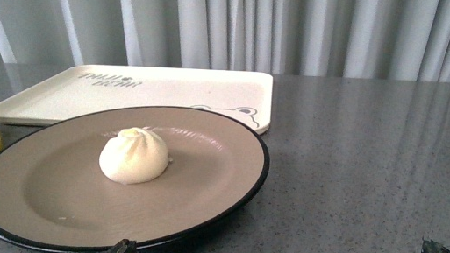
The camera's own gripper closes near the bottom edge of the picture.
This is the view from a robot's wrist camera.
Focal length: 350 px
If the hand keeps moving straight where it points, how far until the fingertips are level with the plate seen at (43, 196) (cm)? 15.1 cm
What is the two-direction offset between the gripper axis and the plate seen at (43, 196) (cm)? left by 16.6 cm / down by 8.4 cm
